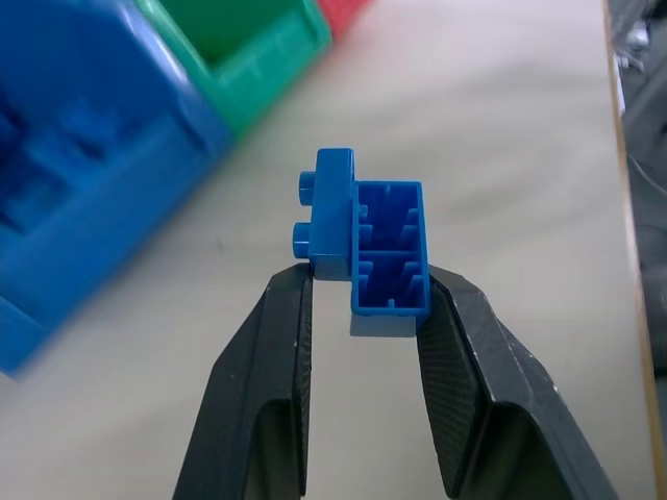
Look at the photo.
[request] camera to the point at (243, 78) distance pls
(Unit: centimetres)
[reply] 18.2 centimetres from the camera.
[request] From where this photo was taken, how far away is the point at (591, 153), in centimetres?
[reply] Somewhere near 24.1 centimetres.
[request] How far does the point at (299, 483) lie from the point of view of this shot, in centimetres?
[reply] It's roughly 6.7 centimetres from the lens.
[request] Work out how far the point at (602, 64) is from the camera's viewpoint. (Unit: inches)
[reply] Estimated at 12.6 inches.
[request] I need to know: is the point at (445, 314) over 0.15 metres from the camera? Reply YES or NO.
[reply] NO
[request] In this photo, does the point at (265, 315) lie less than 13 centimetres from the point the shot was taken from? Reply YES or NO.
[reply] YES
